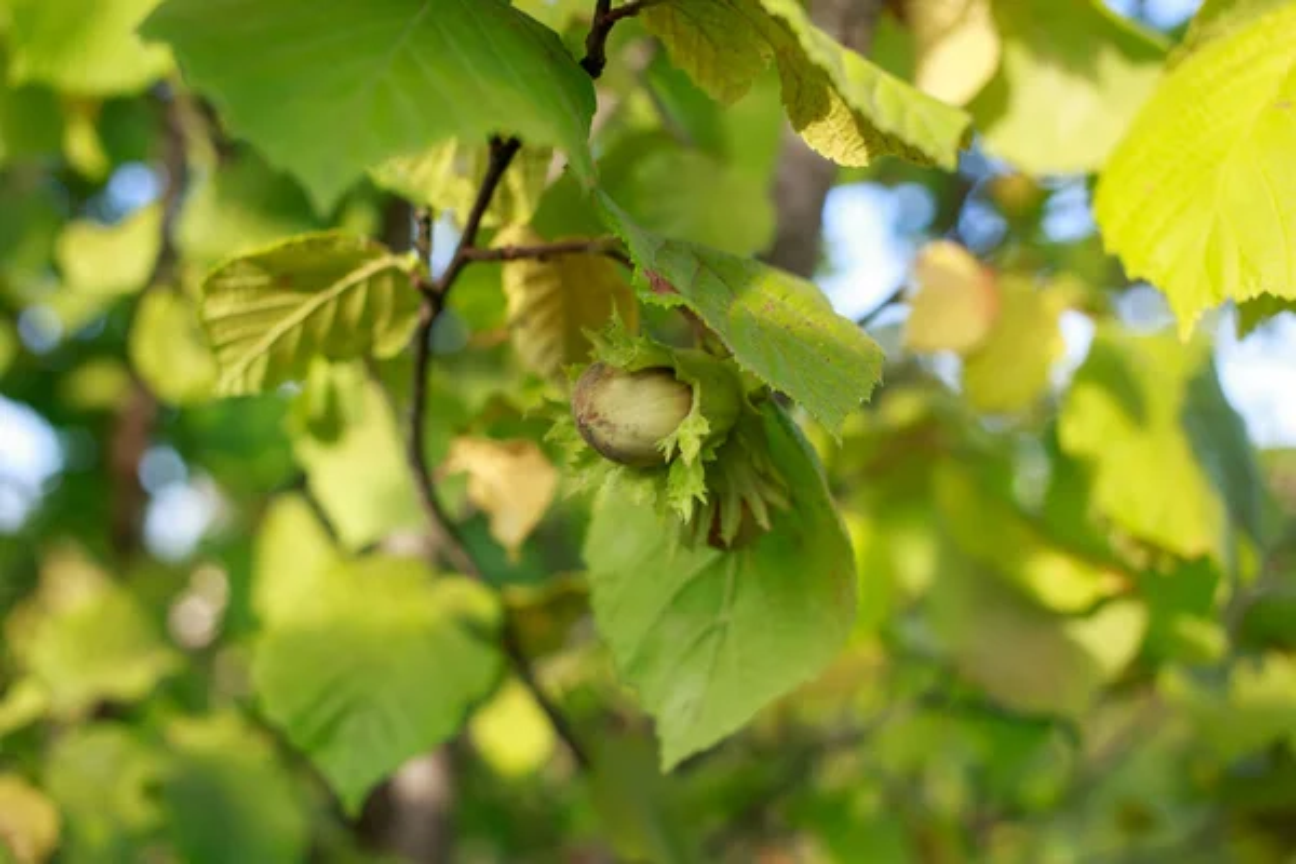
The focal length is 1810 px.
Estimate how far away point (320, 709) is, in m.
0.393
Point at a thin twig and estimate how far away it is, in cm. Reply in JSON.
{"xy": [551, 251], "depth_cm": 28.0}
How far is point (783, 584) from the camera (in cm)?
27.9
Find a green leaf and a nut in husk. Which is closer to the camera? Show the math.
Green leaf: at (724, 603), depth ≈ 28.2 cm
Nut in husk: at (629, 411), depth ≈ 25.2 cm
Compare the depths: 25.2 < 28.2
Closer: nut in husk
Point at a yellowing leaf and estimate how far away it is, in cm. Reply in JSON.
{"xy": [307, 307], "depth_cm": 30.6}
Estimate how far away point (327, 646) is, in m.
0.408
